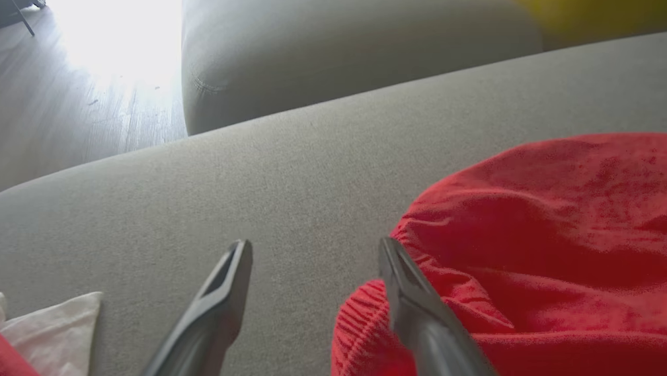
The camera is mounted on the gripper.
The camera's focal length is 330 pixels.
- Measure how far the spot at pixel (114, 179) and the spot at pixel (375, 113) are from each other. [cm] Round it.
- Approximately 23 cm.
- Distance from camera: which is greater, the spot at pixel (114, 179) or the spot at pixel (73, 21)?
- The spot at pixel (73, 21) is farther.
- How far does the spot at pixel (74, 118) lie from the point of view of this shot in cm? Round it.
- 98 cm.
- the depth at the spot at pixel (587, 159) in cm? Round it.
- It's 19 cm away.
- closer one? the spot at pixel (375, 113) / the spot at pixel (450, 62)
- The spot at pixel (375, 113) is nearer.
- Give the depth of the spot at pixel (274, 129) relative to the camera. [cm] Round it.
- The spot at pixel (274, 129) sits about 29 cm away.
